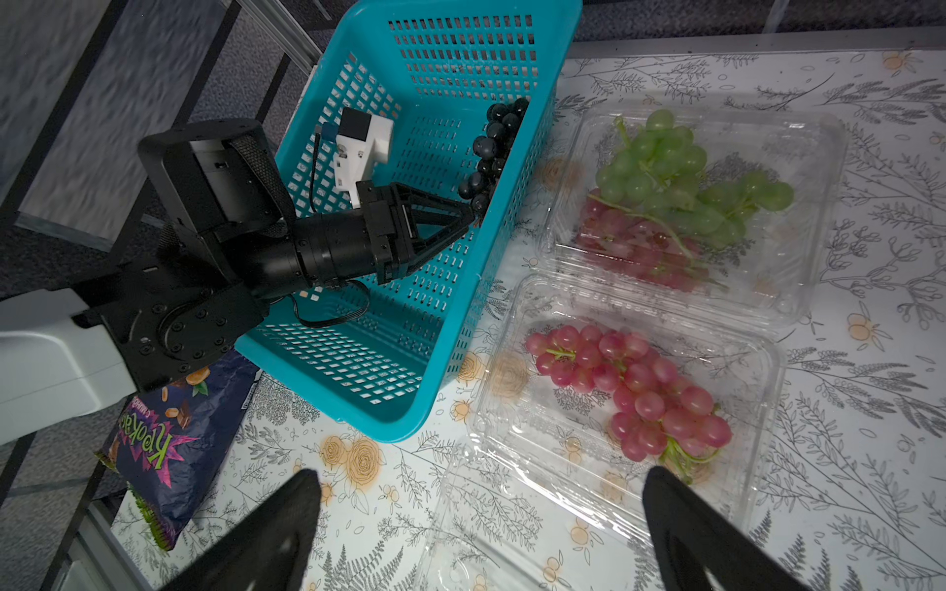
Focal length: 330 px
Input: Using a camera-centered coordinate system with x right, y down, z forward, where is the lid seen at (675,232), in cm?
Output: [14.1, -4.3, 23.5]
